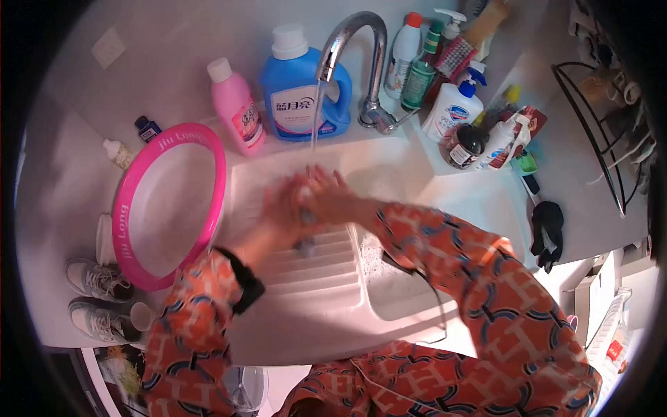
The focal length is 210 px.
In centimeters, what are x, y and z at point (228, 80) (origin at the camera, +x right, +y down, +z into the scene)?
(-19.0, -22.9, 28.0)

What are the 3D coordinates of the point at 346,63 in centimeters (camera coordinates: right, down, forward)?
(1.8, -34.4, 40.0)

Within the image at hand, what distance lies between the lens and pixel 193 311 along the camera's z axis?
17.2 centimetres

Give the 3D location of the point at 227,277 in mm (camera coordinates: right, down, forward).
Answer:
(-135, 78, 227)

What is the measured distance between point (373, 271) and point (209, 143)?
0.46 meters

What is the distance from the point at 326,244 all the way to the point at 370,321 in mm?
170

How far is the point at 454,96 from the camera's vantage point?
1.037 ft

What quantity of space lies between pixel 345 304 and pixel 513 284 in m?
0.29

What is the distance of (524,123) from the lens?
287mm

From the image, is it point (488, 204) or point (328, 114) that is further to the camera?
point (488, 204)

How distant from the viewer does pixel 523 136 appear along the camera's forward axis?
30.9 cm

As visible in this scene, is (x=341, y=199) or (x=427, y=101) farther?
(x=427, y=101)

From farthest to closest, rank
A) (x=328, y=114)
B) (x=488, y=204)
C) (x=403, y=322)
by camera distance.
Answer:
(x=488, y=204), (x=328, y=114), (x=403, y=322)

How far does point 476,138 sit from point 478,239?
22.9cm

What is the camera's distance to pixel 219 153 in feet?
1.08

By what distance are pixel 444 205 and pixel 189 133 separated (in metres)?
0.64

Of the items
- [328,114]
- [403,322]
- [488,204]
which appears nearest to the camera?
[403,322]

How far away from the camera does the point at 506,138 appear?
0.29 metres

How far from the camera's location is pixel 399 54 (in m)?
0.35

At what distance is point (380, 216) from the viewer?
0.985 feet

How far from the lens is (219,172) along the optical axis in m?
0.32

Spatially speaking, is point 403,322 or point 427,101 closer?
point 403,322

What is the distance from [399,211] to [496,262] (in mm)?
148
